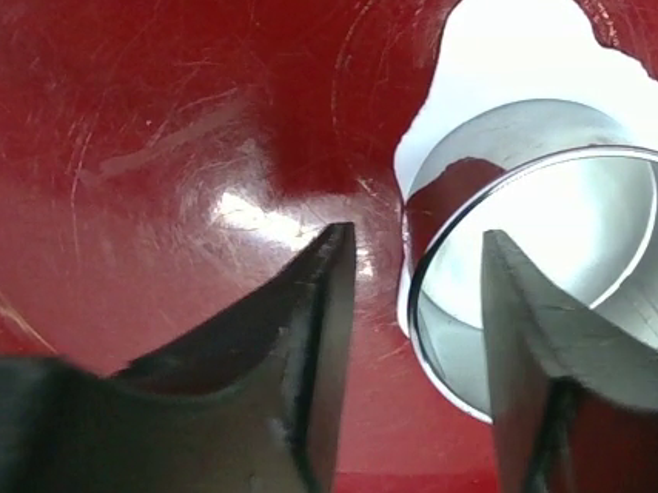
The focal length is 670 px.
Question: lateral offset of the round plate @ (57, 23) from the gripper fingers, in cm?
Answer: left by 8

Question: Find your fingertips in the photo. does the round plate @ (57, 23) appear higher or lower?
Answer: higher

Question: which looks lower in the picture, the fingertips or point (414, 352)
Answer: point (414, 352)

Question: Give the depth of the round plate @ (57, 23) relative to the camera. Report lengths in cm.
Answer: 15

